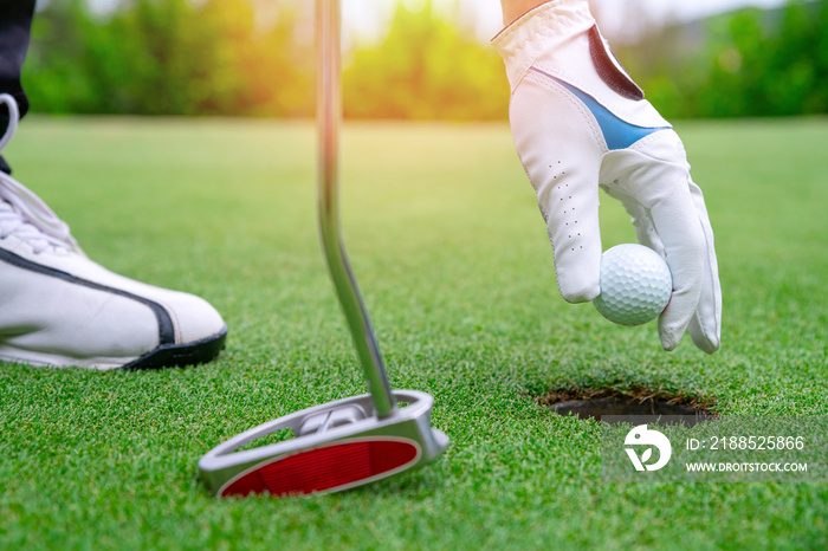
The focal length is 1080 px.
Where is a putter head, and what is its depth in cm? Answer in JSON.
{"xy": [327, 449], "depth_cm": 46.6}
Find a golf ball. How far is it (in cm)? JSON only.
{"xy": [633, 285], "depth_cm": 57.3}
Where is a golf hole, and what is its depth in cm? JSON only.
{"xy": [626, 403], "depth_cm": 61.5}
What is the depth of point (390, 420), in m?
0.462
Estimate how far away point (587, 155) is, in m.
0.579
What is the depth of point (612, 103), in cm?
57.5
